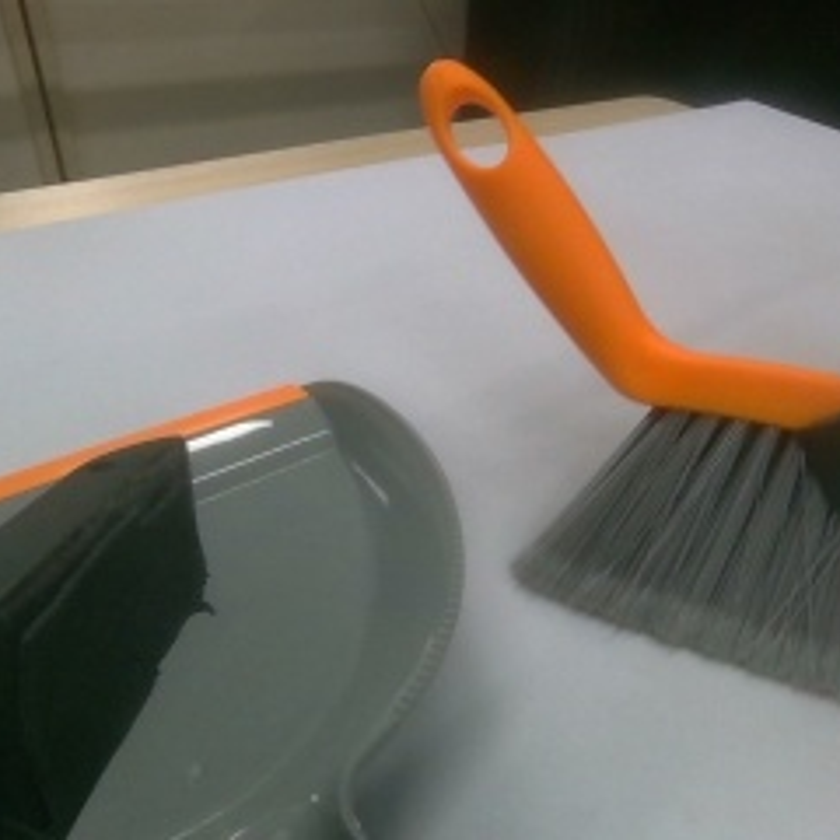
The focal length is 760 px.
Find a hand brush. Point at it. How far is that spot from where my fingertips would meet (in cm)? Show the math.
Where the fingertips would meet: pixel (523, 470), depth ≈ 11.4 cm
Hand brush: pixel (701, 551), depth ≈ 20.6 cm
Ahead = object depth − fingertip depth = 20.6 − 11.4 = 9.2 cm
Right of the fingertips ≈ 5.6 cm
Down from the fingertips ≈ 2.8 cm
Total distance = √(ahead² + right² + down²) = √(9.2² + 5.6² + 2.8²) = 11.1 cm
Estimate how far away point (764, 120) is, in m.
0.606
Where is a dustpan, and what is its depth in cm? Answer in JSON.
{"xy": [295, 670], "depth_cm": 18.5}
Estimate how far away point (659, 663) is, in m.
0.195
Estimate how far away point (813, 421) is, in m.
0.193
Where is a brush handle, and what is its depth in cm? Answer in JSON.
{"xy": [663, 376], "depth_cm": 20.2}
